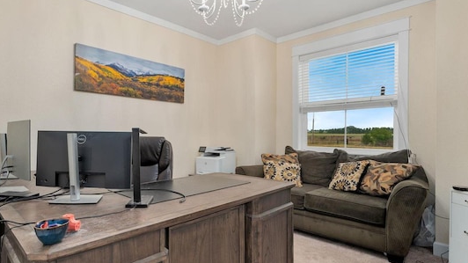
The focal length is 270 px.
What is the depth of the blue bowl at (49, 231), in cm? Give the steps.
Edge pixels: (34, 229), (67, 229)
Real span ~ 10.8 cm
Span in pixels = 67 - 34 = 33 px
Distance = focal length * real span / span in pixels = 270 * 10.8 / 33 = 88.4 cm
